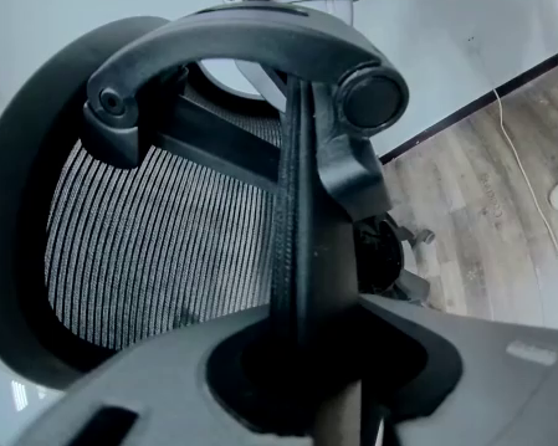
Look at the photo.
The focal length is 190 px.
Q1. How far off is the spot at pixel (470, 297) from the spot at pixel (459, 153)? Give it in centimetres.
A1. 71.9cm

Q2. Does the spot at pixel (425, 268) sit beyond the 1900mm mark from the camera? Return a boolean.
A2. false

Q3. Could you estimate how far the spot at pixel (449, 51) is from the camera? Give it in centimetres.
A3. 35.5cm

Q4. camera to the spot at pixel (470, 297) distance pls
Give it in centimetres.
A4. 52.8cm

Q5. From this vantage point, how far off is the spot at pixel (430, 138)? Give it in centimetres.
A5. 78.7cm

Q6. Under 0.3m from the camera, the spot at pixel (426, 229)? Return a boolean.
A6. false

